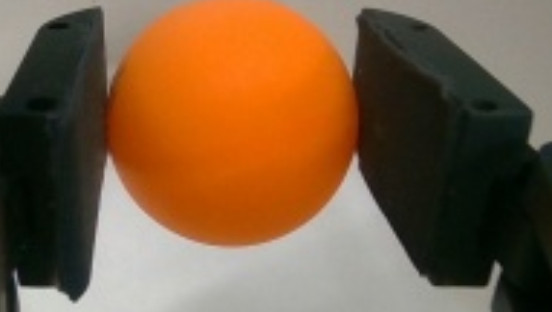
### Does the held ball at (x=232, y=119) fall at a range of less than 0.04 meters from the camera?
Nope

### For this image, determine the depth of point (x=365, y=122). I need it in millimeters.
Roughly 113 millimeters

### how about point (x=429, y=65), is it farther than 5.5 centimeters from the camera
Yep

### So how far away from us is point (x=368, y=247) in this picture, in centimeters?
Roughly 23.4 centimeters

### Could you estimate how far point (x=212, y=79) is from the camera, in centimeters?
Roughly 10.1 centimeters

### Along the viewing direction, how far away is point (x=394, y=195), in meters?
Roughly 0.104 meters

